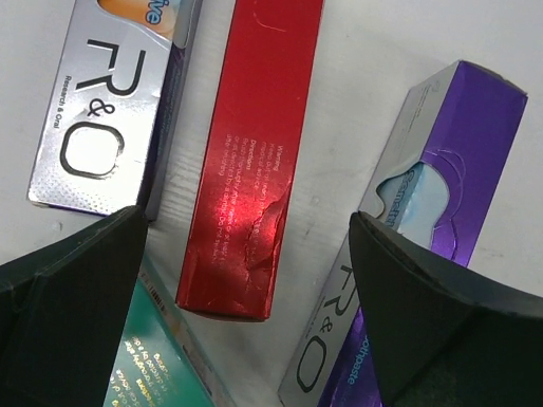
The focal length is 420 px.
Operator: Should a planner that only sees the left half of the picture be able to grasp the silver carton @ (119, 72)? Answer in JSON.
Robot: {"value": "yes"}
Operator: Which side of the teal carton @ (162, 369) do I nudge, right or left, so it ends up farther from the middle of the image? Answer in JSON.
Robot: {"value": "right"}
